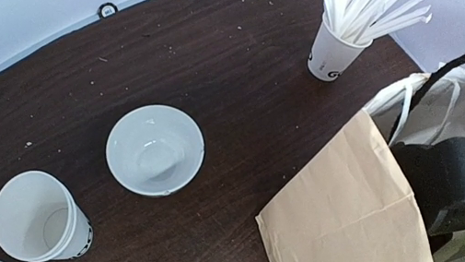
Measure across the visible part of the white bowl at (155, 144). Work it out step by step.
True size ~ 11.8 cm
Edge pixels: (106, 150), (203, 150)
Size in the image = 203 - 106 = 97 px
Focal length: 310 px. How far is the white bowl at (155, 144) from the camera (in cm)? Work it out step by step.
Depth = focal length * true size / size in the image = 310 * 11.8 / 97 = 37.7 cm
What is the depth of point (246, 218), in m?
0.41
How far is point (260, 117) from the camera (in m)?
0.47
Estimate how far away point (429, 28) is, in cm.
55.6
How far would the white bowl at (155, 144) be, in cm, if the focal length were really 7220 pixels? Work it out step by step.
Depth = focal length * true size / size in the image = 7220 * 11.8 / 97 = 878.3 cm
